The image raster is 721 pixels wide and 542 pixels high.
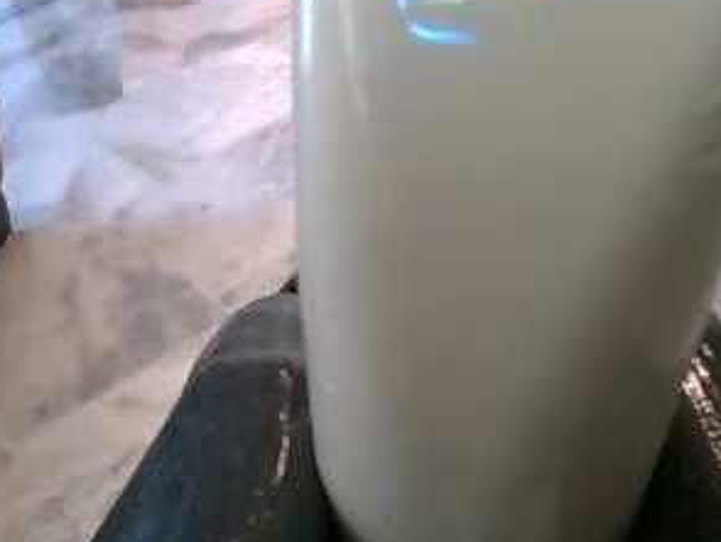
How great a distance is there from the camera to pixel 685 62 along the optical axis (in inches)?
2.66

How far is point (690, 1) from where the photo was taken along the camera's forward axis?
6.6 cm

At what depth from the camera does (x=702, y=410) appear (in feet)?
0.217

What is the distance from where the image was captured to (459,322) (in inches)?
2.83

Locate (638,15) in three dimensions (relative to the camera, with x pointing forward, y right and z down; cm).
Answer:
(6.7, 1.8, -1.6)

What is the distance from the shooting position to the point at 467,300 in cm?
7.3

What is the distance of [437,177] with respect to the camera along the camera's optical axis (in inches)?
2.88

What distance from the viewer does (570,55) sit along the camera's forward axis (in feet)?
0.224

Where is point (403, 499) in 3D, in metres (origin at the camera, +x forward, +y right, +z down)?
(0.059, 0.003, 0.014)

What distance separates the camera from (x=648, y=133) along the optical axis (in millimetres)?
70

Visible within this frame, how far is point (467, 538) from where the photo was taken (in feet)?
0.193
